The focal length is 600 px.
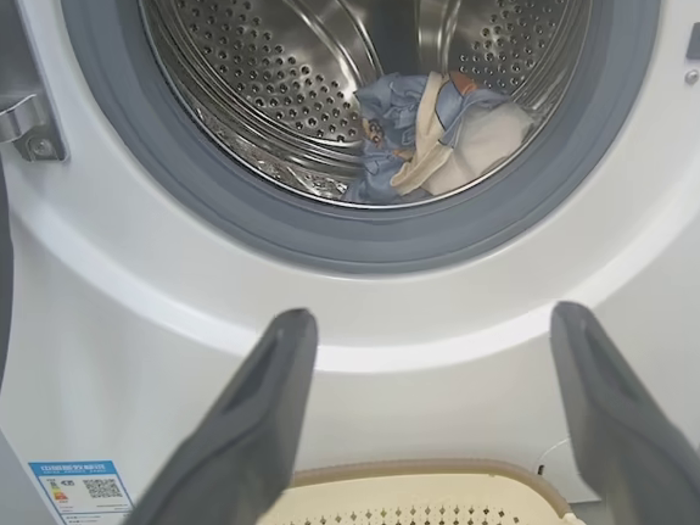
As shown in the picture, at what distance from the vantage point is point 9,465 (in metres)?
0.670

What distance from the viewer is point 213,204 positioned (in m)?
0.381

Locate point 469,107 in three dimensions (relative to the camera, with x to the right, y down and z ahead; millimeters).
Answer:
(92, -119, 446)

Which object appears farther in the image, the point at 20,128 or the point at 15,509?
the point at 15,509

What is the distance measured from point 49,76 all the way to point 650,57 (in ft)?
1.085

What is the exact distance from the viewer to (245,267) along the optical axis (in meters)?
0.409

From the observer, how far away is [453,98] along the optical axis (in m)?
0.444

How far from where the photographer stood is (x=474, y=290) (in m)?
0.423

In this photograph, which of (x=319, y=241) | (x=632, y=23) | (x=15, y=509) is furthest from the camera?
(x=15, y=509)

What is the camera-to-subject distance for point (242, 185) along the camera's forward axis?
1.297 ft

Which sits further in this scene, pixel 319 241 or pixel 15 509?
pixel 15 509

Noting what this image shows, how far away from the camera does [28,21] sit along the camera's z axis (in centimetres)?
31.0

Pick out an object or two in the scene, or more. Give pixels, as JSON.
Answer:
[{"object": "steel drum", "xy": [256, 35]}]

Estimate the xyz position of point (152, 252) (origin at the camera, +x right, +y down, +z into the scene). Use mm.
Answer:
(-122, -7, 401)

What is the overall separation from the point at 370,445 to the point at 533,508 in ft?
0.445

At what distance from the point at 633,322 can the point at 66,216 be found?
0.381 m

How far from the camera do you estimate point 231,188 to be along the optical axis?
385mm

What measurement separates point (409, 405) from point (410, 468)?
5.0cm
